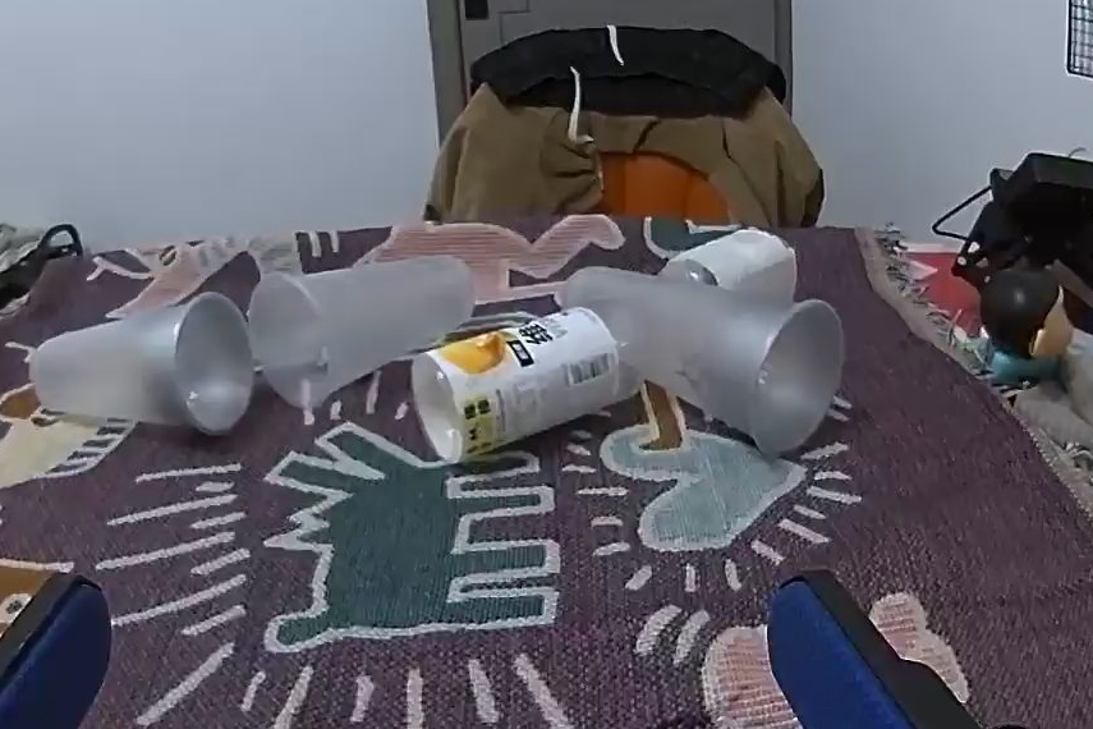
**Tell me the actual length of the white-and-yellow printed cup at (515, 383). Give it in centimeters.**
11.8

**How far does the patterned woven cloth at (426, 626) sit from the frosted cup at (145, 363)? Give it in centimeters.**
24.1

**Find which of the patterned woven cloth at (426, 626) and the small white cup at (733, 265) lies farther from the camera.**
small white cup

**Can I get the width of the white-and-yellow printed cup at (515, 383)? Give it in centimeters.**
6.0

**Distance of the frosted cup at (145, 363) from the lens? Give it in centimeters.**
45.2

